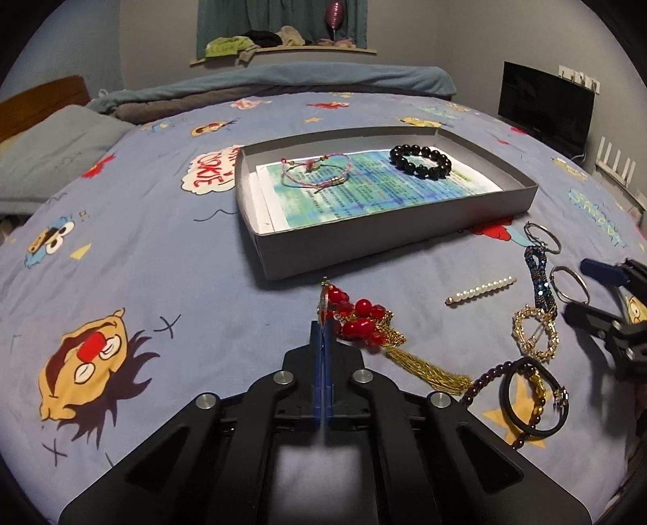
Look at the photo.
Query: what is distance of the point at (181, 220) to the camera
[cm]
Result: 20.4 cm.
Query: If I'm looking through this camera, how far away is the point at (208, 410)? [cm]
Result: 6.2 cm.
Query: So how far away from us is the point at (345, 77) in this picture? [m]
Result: 0.873 m.
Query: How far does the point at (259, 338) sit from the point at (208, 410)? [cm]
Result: 6.3 cm.
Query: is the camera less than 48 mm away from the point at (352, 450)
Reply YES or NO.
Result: NO.
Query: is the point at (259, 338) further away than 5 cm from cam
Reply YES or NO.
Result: YES.
